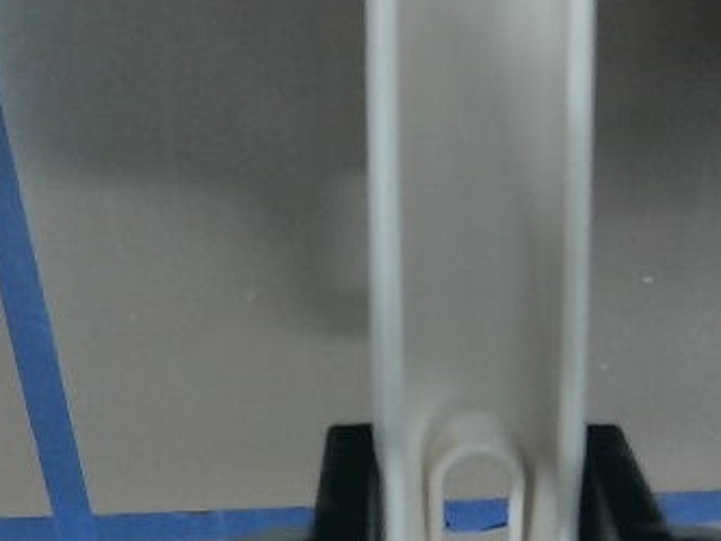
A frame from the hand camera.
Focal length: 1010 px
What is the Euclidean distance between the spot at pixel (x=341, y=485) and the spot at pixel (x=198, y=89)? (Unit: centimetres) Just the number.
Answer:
10.2
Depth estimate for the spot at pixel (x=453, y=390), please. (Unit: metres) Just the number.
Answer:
0.156
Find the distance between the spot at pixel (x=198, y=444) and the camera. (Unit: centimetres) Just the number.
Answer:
24.5
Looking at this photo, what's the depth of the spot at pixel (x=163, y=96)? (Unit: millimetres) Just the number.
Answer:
207
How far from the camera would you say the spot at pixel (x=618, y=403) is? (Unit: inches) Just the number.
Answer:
9.3
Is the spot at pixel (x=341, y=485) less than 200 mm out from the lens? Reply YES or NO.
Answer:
YES
